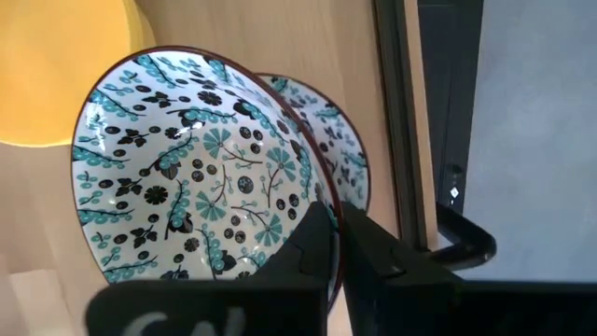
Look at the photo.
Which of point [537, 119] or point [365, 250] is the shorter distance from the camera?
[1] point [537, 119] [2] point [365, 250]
2

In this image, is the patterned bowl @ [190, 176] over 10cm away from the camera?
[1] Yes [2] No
1

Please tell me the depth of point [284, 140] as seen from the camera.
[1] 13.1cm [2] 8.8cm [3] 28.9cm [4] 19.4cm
1

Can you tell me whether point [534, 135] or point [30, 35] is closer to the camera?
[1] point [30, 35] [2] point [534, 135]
1

